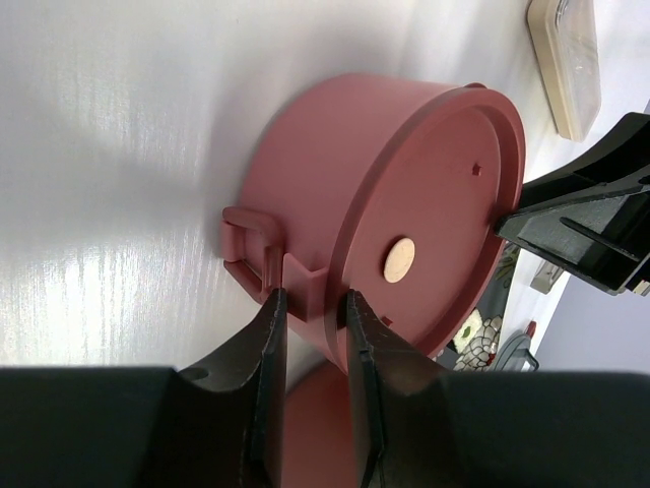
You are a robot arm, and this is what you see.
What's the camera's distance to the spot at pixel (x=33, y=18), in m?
Roughly 0.11 m from the viewpoint.
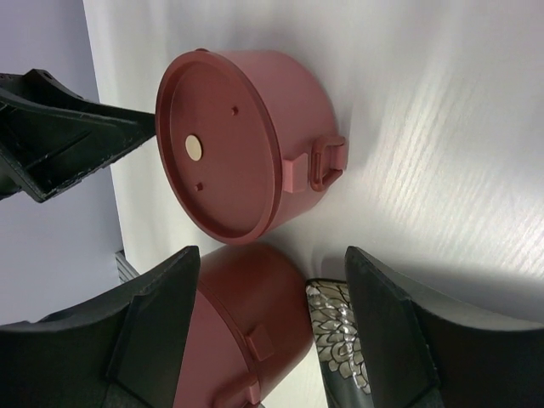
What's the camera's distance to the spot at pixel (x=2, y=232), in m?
Roughly 0.56 m from the viewpoint.
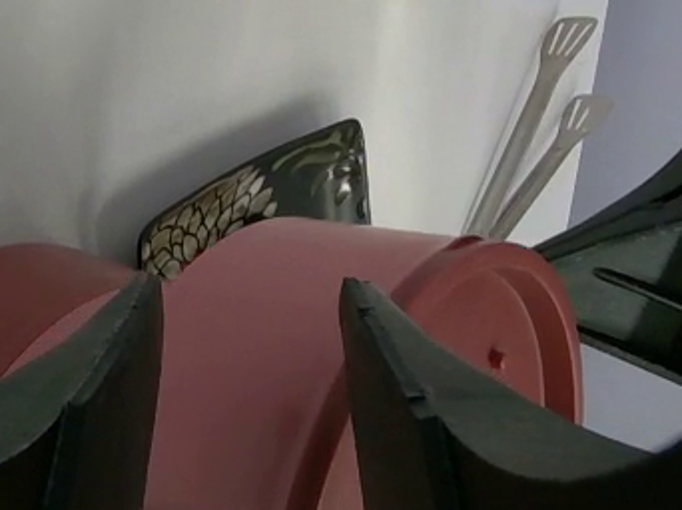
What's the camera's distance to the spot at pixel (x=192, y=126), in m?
Roughly 0.41 m from the viewpoint.
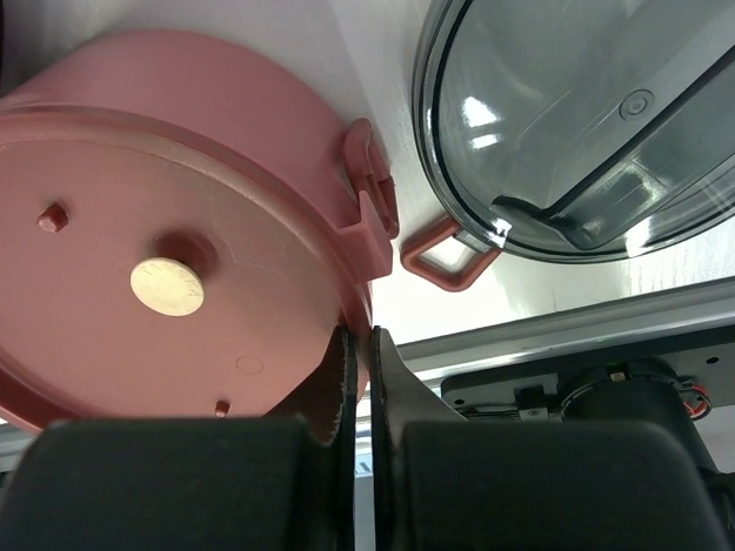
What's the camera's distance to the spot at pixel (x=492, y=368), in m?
Roughly 0.28 m from the viewpoint.
